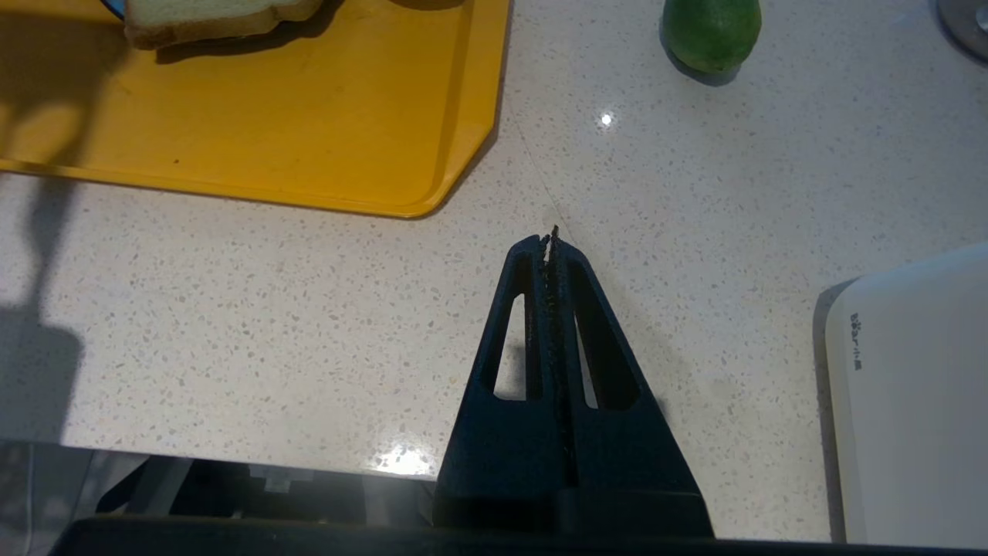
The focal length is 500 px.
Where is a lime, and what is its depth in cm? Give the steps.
Position in the image: (710, 32)
Opposite edges: (664, 36), (757, 36)
Size in the image = 757 - 664 = 93 px
Physical size ≈ 6.3 cm
Distance from the camera = focal length * physical size / size in the image = 500 * 6.3 / 93 = 33.9 cm
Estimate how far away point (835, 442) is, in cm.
32.2
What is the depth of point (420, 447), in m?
0.306
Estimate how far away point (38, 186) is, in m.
0.334
